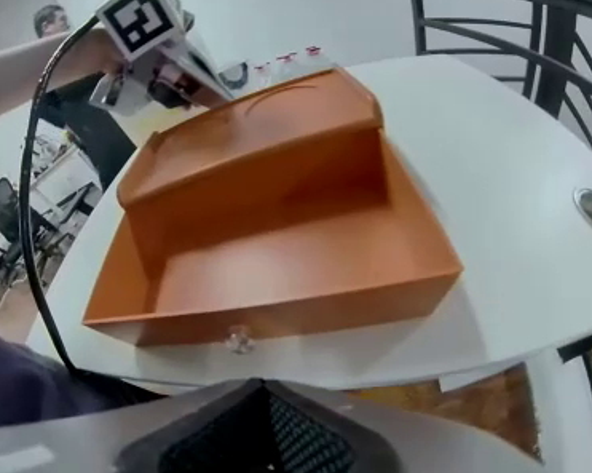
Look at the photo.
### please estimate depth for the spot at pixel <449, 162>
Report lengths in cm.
Approximately 22.0 cm.

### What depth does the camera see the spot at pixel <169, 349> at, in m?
Approximately 0.166 m.

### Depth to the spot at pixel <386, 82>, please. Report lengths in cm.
Approximately 38.0 cm.

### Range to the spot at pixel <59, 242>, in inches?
Approximately 84.2 in.

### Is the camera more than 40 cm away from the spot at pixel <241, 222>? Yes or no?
No.

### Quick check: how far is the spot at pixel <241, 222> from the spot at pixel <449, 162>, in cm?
Approximately 21.0 cm.

